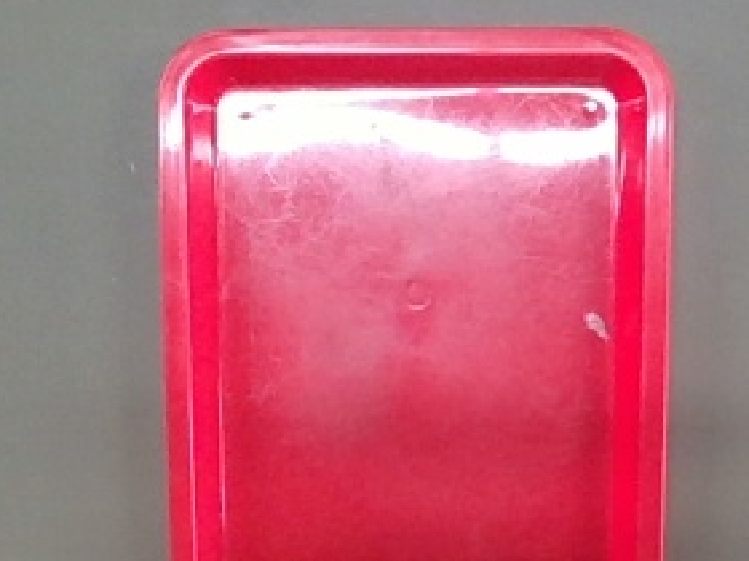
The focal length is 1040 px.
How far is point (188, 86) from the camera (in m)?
0.53
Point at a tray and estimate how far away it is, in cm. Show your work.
Location: (418, 223)
Opposite edges: (167, 343), (667, 343)
Apparent size = 667 - 167 = 500 px
True size ~ 26.4 cm
Depth = focal length * true size / apparent size = 1040 * 26.4 / 500 = 54.9 cm
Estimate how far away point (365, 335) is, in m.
0.57
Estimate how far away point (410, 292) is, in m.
0.57
